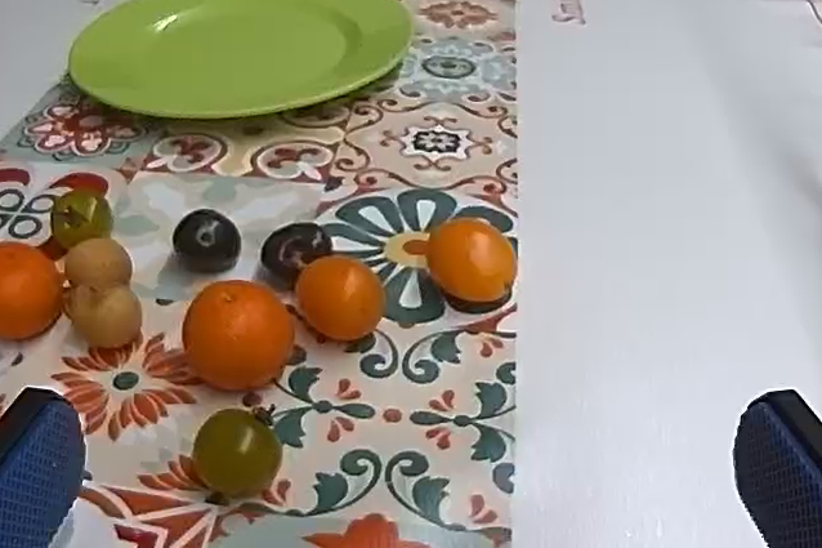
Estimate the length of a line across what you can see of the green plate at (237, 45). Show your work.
Real size: about 21.5 cm
Edge pixels: (70, 61), (411, 30)
Size in the image = sqrt((411 - 70)^2 + (61 - 30)^2) = 342 px
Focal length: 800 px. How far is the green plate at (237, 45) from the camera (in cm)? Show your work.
Depth = focal length * real size / size in the image = 800 * 21.5 / 342 = 50.3 cm
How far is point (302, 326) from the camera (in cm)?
29.9
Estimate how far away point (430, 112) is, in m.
0.44
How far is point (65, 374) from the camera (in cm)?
27.2
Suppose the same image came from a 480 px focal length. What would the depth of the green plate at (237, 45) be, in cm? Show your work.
Depth = focal length * real size / size in the image = 480 * 21.5 / 342 = 30.2 cm
